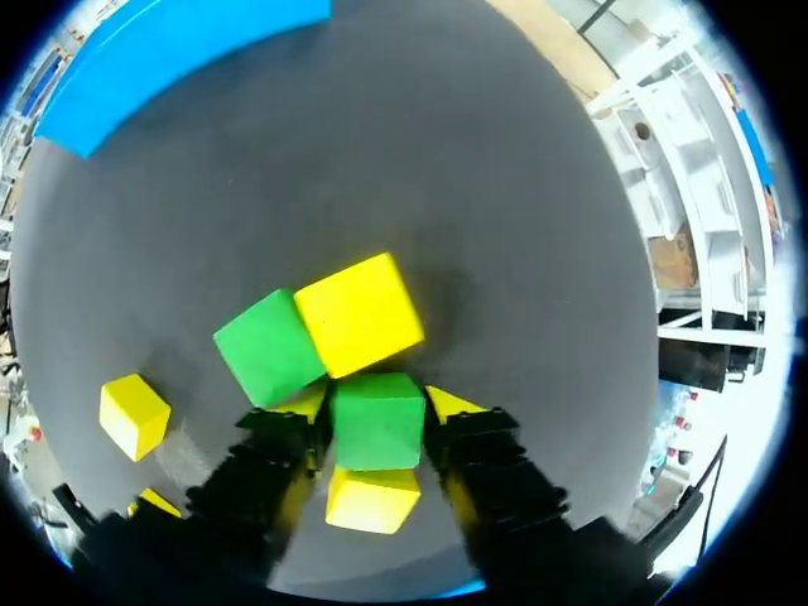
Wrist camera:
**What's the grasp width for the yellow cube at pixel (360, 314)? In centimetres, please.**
3.2 cm

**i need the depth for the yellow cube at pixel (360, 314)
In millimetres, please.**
78 mm

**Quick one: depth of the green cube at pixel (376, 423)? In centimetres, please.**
8.2 cm

